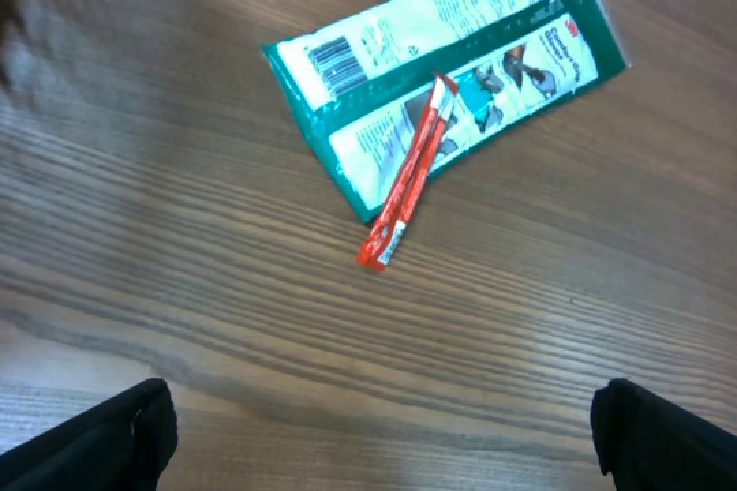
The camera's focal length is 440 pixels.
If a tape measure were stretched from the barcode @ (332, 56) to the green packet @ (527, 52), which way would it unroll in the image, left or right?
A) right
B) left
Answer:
A
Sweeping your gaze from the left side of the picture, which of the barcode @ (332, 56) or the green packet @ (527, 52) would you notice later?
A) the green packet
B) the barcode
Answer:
A
